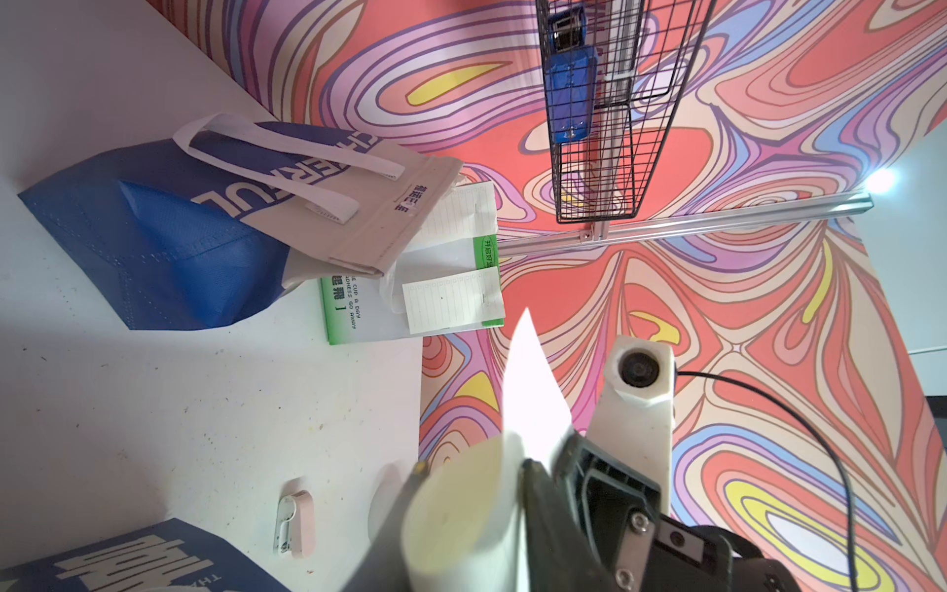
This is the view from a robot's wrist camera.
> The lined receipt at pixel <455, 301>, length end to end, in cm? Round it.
14cm
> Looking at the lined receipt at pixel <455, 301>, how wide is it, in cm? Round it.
7cm
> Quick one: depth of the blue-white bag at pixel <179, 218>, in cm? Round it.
21cm
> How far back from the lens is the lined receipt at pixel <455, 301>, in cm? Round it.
47cm
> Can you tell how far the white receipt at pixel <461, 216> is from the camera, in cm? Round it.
48cm
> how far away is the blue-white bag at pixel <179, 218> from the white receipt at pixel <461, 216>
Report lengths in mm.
321mm
